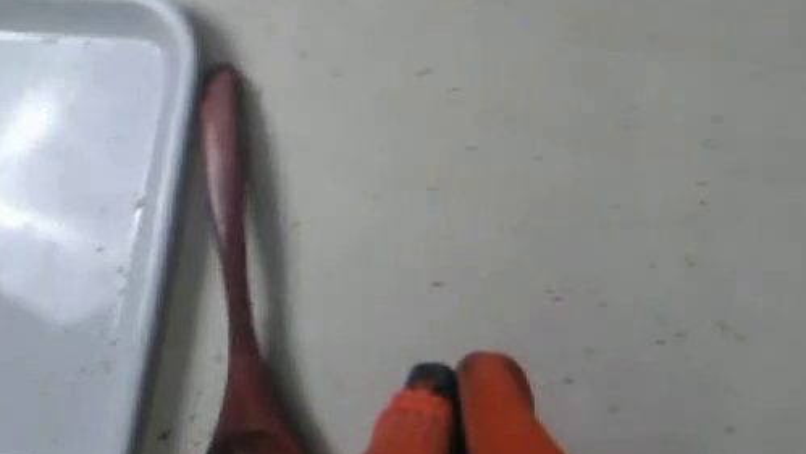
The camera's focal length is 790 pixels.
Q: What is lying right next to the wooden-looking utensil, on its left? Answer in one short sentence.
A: A white tray is right next to it on the left.
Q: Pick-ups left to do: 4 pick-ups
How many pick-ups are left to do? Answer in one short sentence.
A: There are 4 pick-ups left to do.
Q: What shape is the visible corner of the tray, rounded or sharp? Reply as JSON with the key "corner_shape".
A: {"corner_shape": "rounded"}
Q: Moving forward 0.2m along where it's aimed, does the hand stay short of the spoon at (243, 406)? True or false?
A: False.
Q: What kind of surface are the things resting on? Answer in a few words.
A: A pale, speckled flat surface
